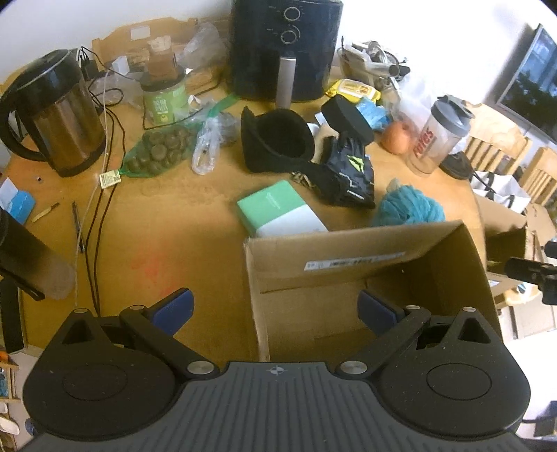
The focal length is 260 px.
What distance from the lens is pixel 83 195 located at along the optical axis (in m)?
0.402

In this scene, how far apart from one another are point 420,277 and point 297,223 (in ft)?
0.654

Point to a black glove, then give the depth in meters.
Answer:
(351, 177), 0.440 meters

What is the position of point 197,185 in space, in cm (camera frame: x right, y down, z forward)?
(-13.7, -7.7, 43.2)

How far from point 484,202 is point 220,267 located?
737 millimetres

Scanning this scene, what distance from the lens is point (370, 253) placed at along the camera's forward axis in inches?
10.42

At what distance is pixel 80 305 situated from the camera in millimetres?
309

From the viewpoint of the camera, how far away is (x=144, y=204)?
40.6cm

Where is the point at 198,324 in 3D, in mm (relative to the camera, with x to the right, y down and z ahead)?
(-106, 129, 328)

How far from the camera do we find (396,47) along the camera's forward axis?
1.928ft

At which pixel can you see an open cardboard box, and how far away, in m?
(348, 250), 0.251 m

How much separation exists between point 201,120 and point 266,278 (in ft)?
1.196

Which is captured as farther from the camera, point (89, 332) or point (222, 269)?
point (222, 269)

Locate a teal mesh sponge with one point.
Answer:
(410,209)

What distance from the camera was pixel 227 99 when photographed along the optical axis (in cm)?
52.7

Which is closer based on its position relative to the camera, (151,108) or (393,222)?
(393,222)

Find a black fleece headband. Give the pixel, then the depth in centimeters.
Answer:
[278,143], 45.3 centimeters

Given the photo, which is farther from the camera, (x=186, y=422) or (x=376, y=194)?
(x=376, y=194)

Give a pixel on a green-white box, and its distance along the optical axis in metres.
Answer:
[282, 212], 0.362 metres

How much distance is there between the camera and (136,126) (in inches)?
19.63

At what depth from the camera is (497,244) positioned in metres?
0.581

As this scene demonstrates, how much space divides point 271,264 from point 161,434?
0.213m
